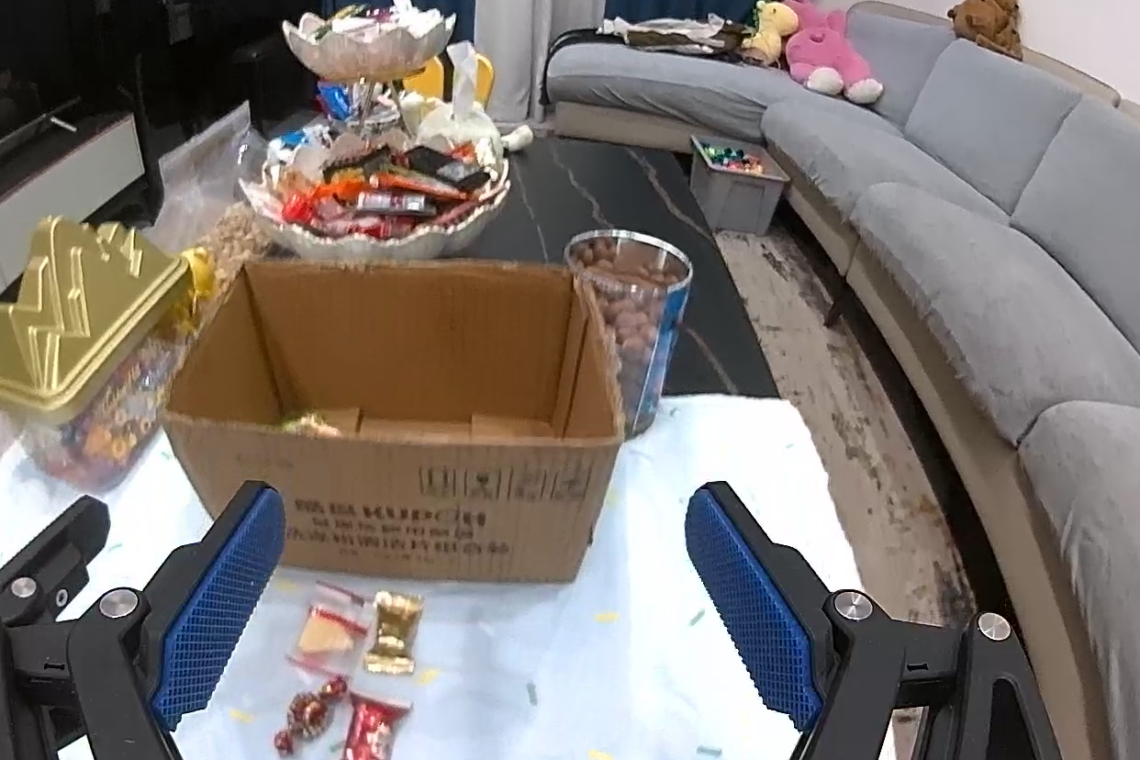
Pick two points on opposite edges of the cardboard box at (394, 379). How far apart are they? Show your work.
True span ≈ 19.9 cm
Endpoints: (389, 576), (397, 265)
Apparent span = √((397 − 389)² + (576 − 265)²) = 311 px
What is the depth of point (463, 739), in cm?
25.5
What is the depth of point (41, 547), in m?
0.103
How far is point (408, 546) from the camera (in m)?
0.308
